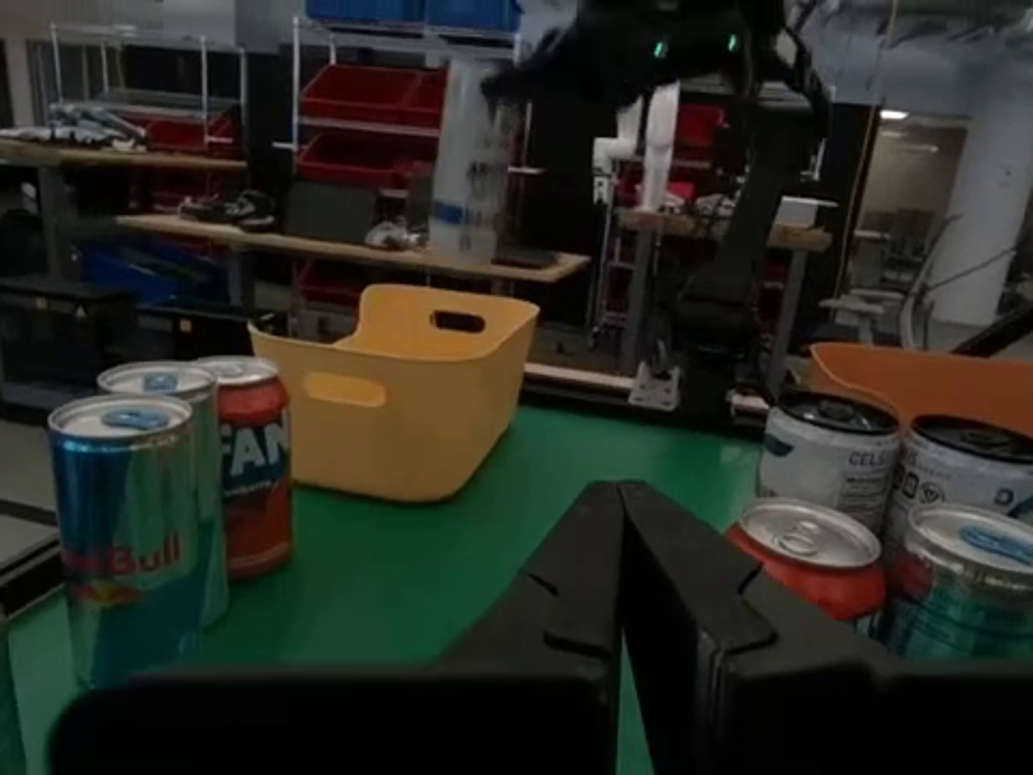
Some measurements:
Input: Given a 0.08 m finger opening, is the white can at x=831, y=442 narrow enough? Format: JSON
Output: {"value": true}
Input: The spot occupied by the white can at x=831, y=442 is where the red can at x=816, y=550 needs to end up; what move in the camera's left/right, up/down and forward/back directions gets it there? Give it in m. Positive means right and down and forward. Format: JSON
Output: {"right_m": 0.019, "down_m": -0.038, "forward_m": 0.034}
